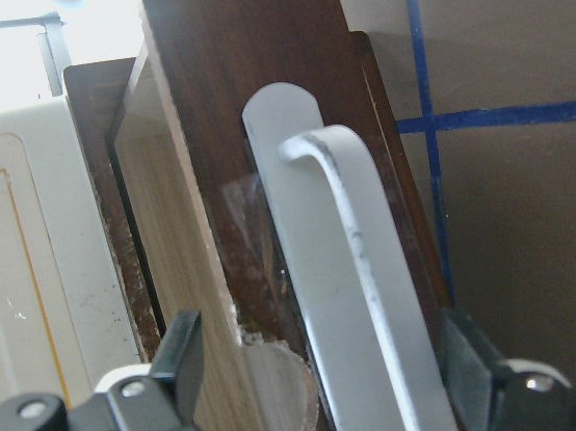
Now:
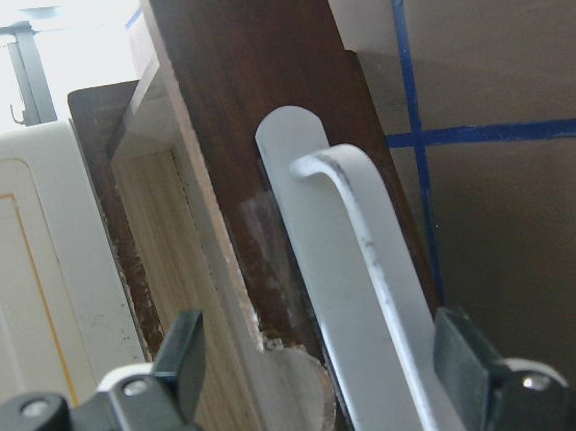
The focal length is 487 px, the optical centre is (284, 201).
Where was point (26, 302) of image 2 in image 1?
[15, 279]
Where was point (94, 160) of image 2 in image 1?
[88, 137]
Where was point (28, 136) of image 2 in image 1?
[23, 113]
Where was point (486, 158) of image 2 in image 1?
[499, 143]
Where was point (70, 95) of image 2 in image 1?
[65, 70]
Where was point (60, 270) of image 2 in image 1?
[51, 248]
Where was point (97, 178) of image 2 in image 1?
[91, 155]
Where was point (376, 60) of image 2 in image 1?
[388, 41]
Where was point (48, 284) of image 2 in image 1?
[38, 261]
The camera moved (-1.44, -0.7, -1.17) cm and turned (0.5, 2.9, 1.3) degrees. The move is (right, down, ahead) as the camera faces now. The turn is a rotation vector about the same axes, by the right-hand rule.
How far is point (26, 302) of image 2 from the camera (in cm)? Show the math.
Same point in image 1: (15, 279)
Lens distortion: small
Corrected for the turn = (15, 279) rotated by (-0.5, -2.9, -1.3) degrees = (-17, 292)
Parallax in x = -17 - 26 = -43 px
Pixels from centre = -17 - 284 = -301 px
Depth = (focal length · move right - pixels from centre · move ahead) / parallax = (487 · (-1.44) - (-301) · (-1.17)) / (-43) = (-701.28 - 352.17) / (-43) = -1053.45 / (-43) = 24.5 cm
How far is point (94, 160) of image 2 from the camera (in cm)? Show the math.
Same point in image 1: (88, 137)
Lens distortion: small
Corrected for the turn = (88, 137) rotated by (-0.5, -2.9, -1.3) degrees = (58, 145)
Parallax in x = 58 - 94 = -36 px
Pixels from centre = 58 - 284 = -226 px
Depth = (focal length · move right - pixels from centre · move ahead) / parallax = (487 · (-1.44) - (-226) · (-1.17)) / (-36) = (-701.28 - 264.42) / (-36) = -965.7 / (-36) = 26.8 cm
